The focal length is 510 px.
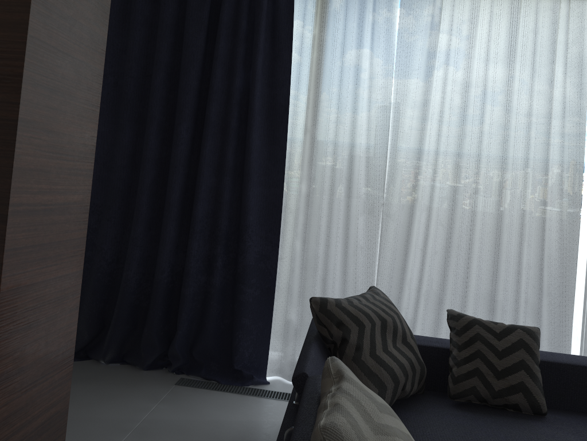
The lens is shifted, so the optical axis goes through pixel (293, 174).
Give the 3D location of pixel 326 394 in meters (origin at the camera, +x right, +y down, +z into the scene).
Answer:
(0.08, 0.55, 1.26)

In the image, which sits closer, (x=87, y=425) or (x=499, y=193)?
(x=87, y=425)

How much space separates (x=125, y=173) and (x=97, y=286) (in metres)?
0.71

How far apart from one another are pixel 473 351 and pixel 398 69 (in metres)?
1.64

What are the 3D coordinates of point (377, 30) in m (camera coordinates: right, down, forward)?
(0.51, -0.88, 3.08)

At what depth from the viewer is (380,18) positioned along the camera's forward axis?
308 centimetres

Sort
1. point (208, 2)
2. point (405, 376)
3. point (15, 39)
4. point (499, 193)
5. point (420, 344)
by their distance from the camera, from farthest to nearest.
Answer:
point (208, 2) → point (499, 193) → point (420, 344) → point (405, 376) → point (15, 39)

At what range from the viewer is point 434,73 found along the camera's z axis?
298 centimetres

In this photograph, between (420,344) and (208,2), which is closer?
(420,344)

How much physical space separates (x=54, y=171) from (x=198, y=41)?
1.64 metres

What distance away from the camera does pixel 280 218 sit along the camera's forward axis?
304cm

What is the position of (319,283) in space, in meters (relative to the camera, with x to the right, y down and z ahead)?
(0.15, 0.65, 3.06)

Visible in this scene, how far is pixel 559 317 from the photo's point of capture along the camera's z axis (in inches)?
114

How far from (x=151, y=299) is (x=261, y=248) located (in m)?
0.73

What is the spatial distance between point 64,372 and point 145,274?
1.30 meters

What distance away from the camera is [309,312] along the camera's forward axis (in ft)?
10.1

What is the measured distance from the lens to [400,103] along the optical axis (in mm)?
3026

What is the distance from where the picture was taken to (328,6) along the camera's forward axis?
307 cm

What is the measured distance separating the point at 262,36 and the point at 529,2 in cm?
160

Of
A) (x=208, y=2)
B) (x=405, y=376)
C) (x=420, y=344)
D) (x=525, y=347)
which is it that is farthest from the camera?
(x=208, y=2)

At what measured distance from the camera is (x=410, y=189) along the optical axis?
2977 mm

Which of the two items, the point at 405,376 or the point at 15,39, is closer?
the point at 15,39

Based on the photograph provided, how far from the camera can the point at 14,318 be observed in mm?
1540
